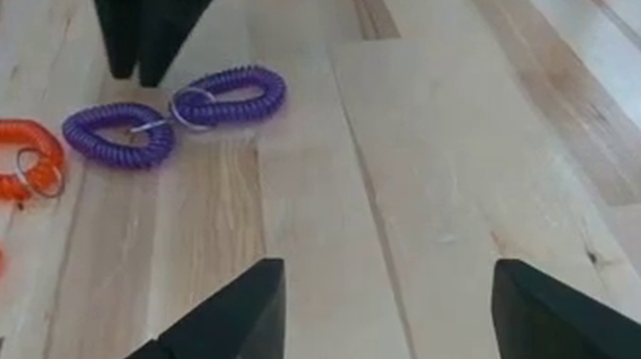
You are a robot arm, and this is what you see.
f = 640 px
If I pad the canvas so the purple keychain near (198, 108) ends up centred, which side needs the extra padding, right or left?
a) right b) left
b
From the viewpoint of someone looking back toward the camera, is the purple keychain near (198, 108) left of the red spring keychain near (42, 181)?
a) yes b) no
a
In an image editor, if I drag the red spring keychain near (42, 181) horizontally until it overlaps the gripper, which direction, right or left, do I drag?
a) right b) left
a
